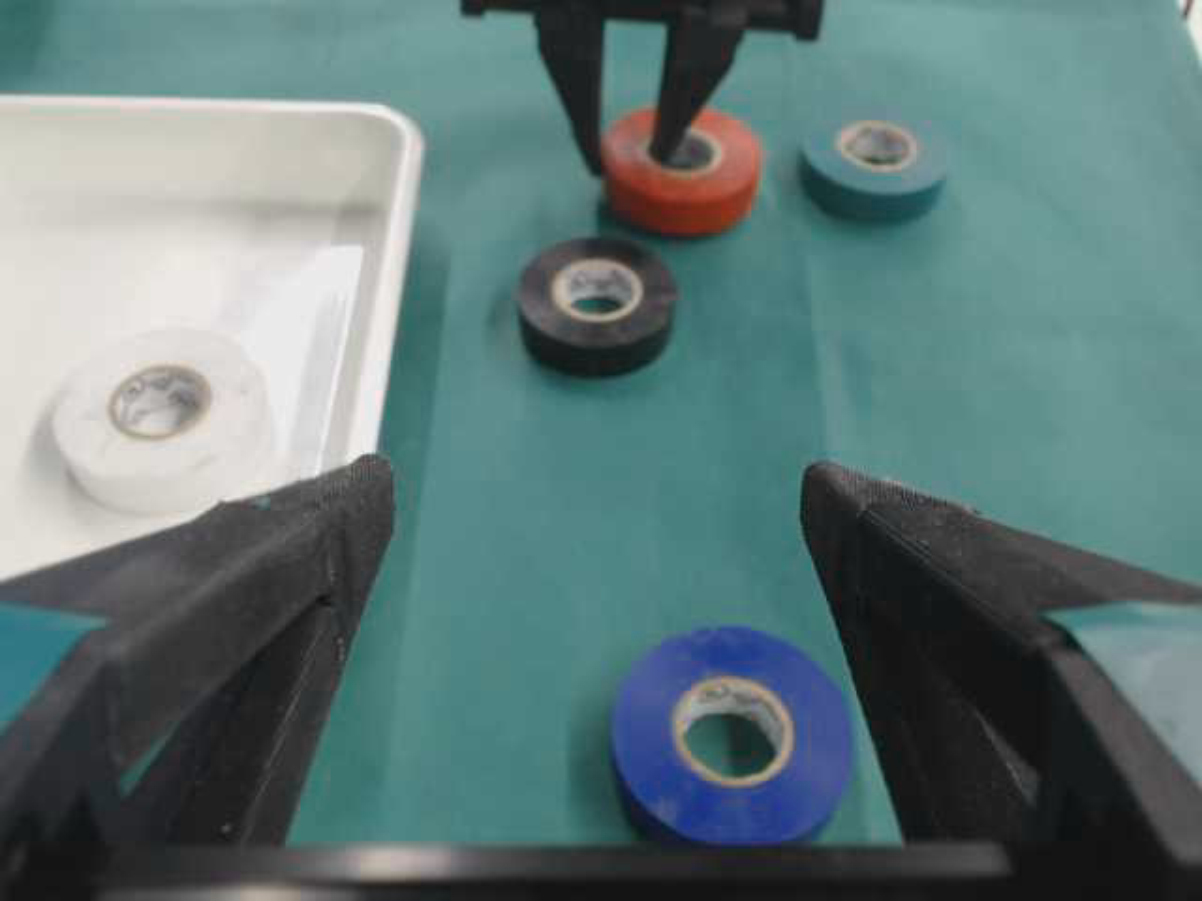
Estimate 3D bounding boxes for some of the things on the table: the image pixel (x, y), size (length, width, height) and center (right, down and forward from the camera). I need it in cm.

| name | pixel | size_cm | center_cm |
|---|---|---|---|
| black tape roll | [588, 306] | [6.5, 6.4, 1.8] | [-0.2, -5.9, 50.1] |

